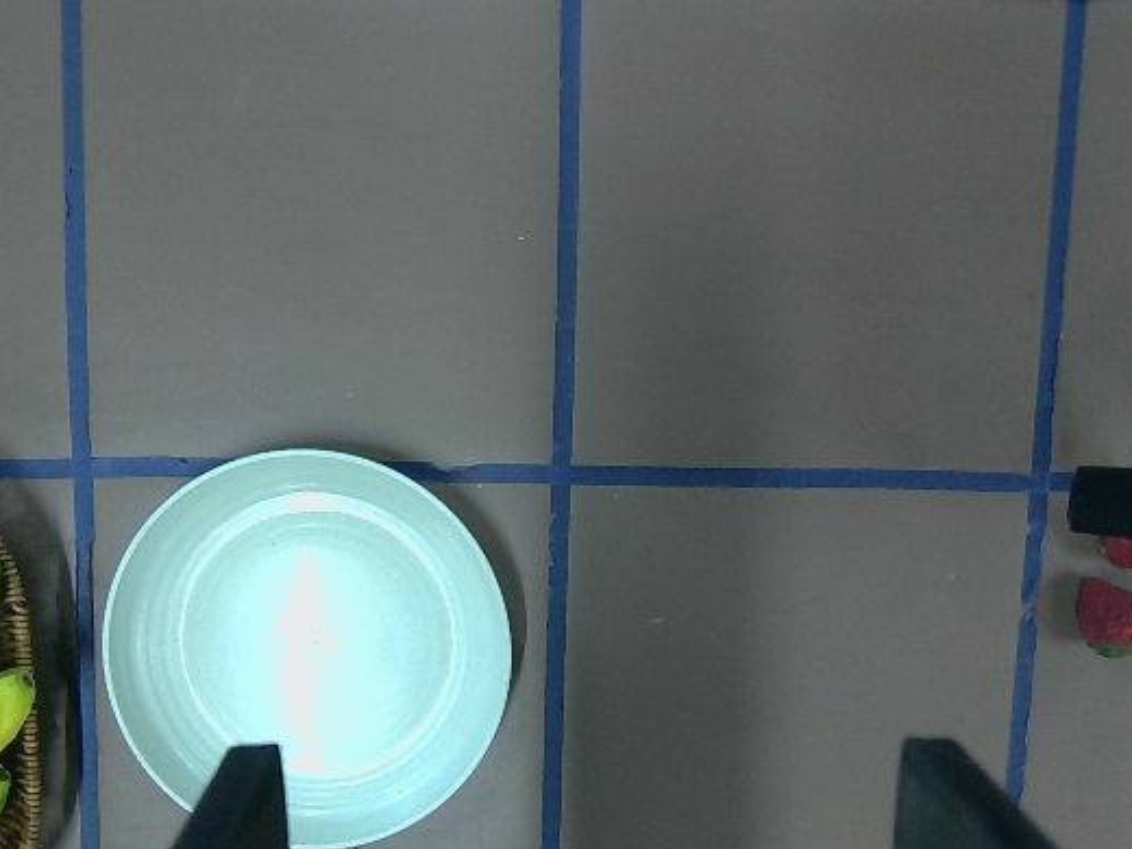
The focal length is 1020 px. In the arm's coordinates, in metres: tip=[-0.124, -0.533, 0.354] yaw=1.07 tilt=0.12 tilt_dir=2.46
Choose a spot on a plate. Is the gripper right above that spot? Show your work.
Plate: at (303, 604)
Where the gripper would land: (540, 537)
Gap right in the image ≈ -0.120 m
Gap up in the image ≈ -0.031 m
Image right, in the arm's axes = (cos(yaw), sin(yaw)) = (cos(1.07), sin(1.07)) = (0.480, 0.877)
Image up, in the arm's axes = (-sin(yaw), cos(yaw)) = (-0.877, 0.480)
Move = gap right × image right + gap up × image up = -0.120 × (0.480, 0.877) + (-0.031) × (-0.877, 0.480) = (-0.030, -0.120) m
Target = tip + move = (-0.124, -0.533) + (-0.030, -0.120) = (-0.154, -0.653) m
Length of the move = √((-0.030)² + (-0.120)²) = 0.124 m
Lined up (within 0.02 m)? 0.124 ≥ 0.02, so no
